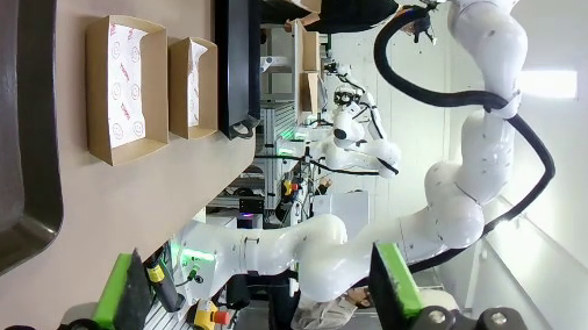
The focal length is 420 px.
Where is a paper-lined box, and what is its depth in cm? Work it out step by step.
Location: (124, 47)
Endpoints: (125, 16), (128, 160)
Size in the image = sqrt((128 - 125)^2 + (160 - 16)^2) = 144 px
Actual size ≈ 15.8 cm
Depth = focal length * actual size / size in the image = 420 * 15.8 / 144 = 46.1 cm
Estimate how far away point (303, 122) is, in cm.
312.0
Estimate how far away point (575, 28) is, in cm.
231.8
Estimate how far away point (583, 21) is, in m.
2.201
